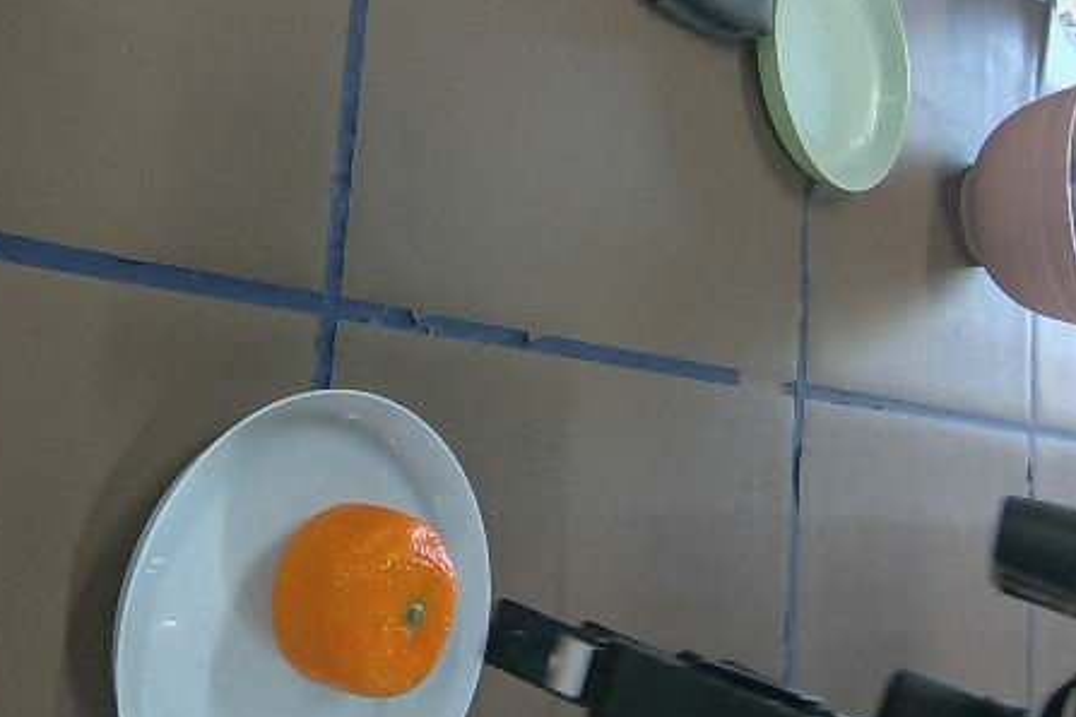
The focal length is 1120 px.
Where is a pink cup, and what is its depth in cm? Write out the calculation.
Location: (1017, 200)
Edge pixels: (1051, 315), (1056, 93)
Size in pixels = sqrt((1056 - 1051)**2 + (315 - 93)**2) = 222 px
True size ~ 17.6 cm
Depth = focal length * true size / size in pixels = 1120 * 17.6 / 222 = 88.8 cm
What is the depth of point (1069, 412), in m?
1.062
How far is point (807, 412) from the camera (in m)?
0.748
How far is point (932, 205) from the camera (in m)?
0.887
